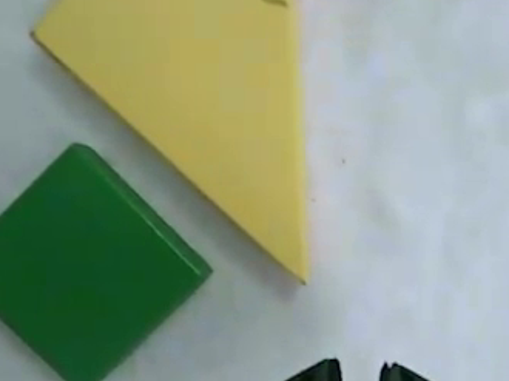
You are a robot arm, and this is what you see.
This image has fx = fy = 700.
How wide is the green square, so I know how far to open the claw in millimetres? A rough figure will do.
35 mm

Measure how far the green square seen at (80,269) and the yellow triangle seen at (176,22) are from each other. (in millimetres) A rough figure will do.
49 mm

